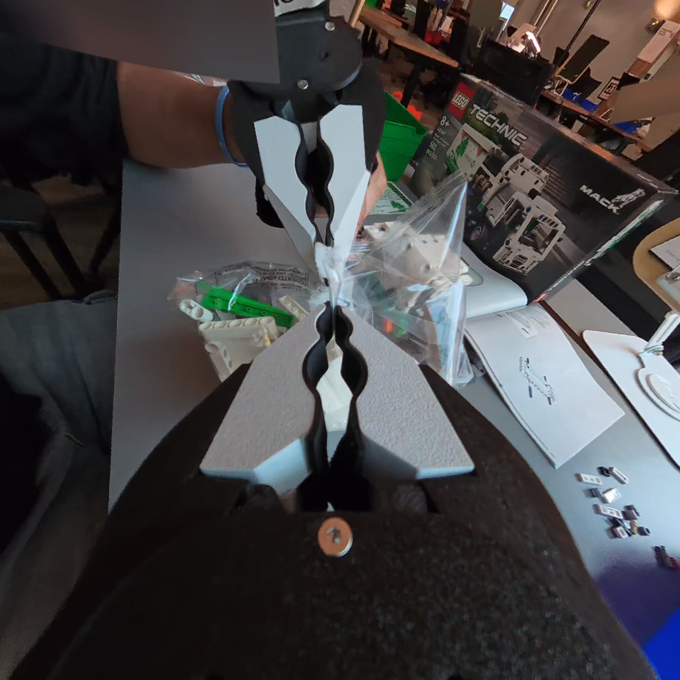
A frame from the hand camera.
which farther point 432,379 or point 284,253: Point 284,253.
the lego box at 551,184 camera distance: 40 centimetres.
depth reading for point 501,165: 45 centimetres.
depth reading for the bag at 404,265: 15 centimetres.
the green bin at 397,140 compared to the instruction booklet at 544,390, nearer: The instruction booklet.
